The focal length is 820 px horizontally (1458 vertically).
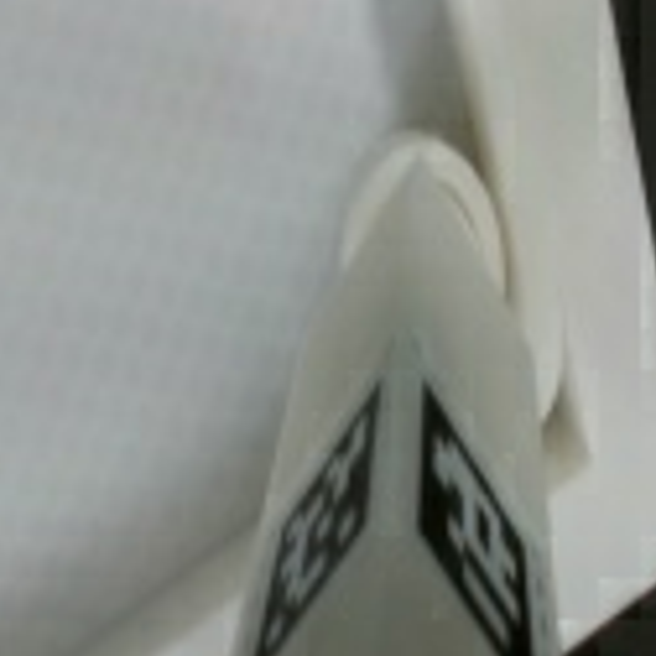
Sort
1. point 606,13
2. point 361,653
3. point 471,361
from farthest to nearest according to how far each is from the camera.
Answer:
point 606,13, point 471,361, point 361,653

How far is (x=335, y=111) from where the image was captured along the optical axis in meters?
0.181

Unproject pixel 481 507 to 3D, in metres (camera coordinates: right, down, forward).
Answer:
(0.019, 0.012, 0.098)

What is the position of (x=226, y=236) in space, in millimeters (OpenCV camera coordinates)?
(-22, -11, 184)

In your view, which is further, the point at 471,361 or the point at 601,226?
the point at 601,226

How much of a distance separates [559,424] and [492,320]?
0.167 feet

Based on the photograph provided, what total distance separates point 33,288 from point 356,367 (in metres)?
0.098

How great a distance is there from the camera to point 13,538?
19.1 cm

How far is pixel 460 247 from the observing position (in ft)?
0.441

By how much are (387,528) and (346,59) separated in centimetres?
11.0

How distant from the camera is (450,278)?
124mm

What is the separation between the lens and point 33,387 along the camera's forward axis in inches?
7.37

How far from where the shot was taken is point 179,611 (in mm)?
177

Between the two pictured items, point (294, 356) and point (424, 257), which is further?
point (294, 356)

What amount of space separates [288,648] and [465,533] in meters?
0.021

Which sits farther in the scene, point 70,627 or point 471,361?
point 70,627

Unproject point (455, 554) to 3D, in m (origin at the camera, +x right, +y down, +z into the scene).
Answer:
(0.014, 0.014, 0.087)

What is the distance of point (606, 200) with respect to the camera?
161mm

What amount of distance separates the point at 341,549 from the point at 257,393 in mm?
101

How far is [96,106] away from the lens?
181 mm

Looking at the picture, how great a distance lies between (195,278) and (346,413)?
0.084 meters

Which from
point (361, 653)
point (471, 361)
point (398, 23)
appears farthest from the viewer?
point (398, 23)

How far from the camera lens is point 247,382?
0.614 feet
